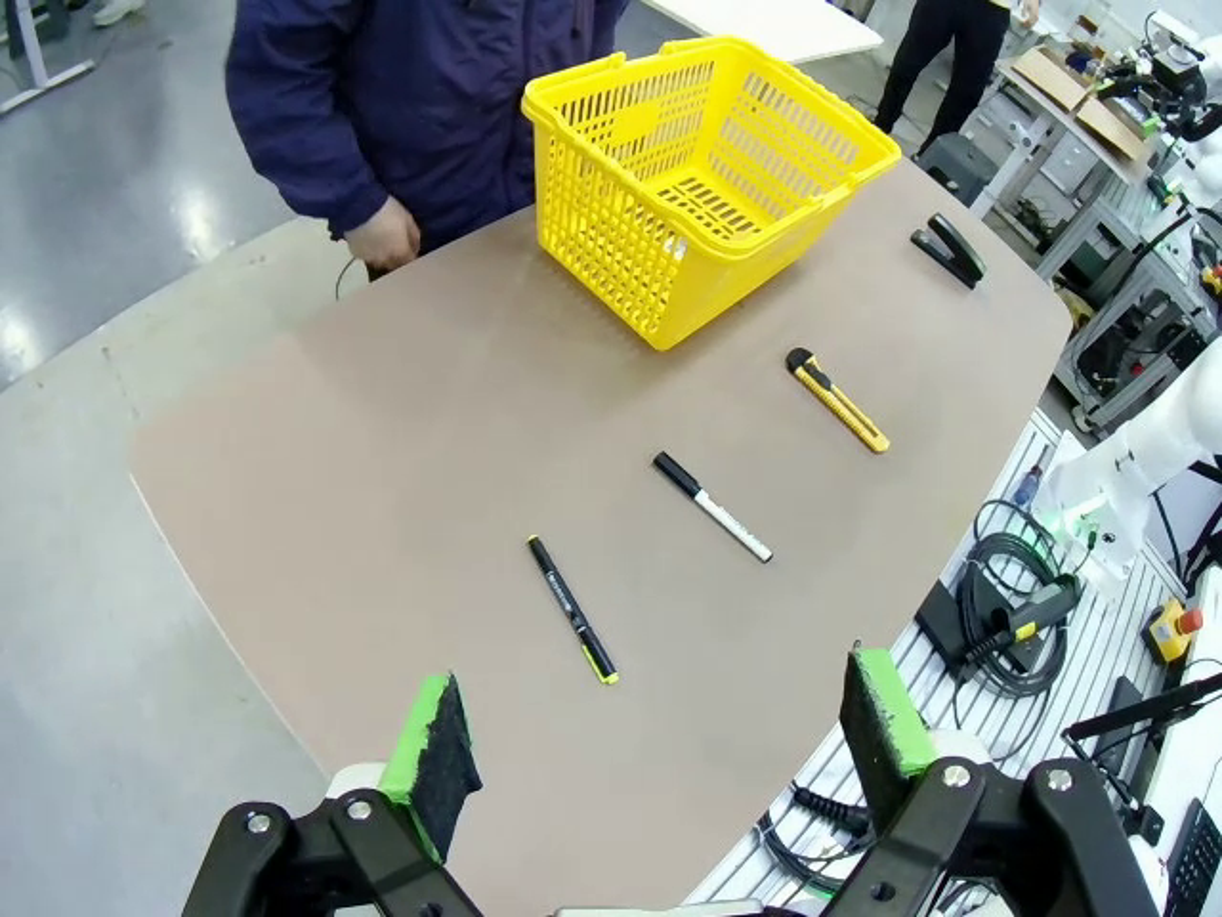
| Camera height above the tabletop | 52.4 cm. |
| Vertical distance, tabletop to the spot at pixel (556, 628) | 0.0 cm. |
